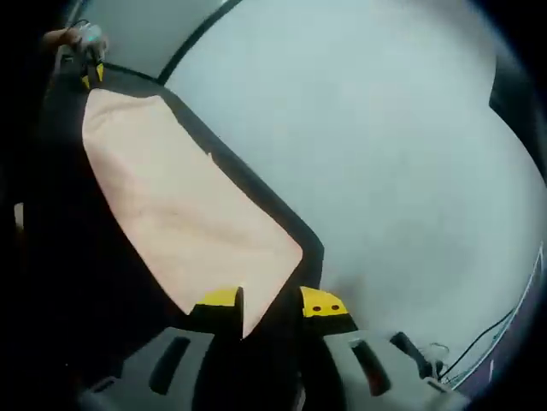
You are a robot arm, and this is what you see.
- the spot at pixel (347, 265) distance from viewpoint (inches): 24.7
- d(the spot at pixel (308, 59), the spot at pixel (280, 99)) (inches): 8.7
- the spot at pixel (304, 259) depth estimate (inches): 17.3
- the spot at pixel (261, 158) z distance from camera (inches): 26.8
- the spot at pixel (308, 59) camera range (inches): 21.2
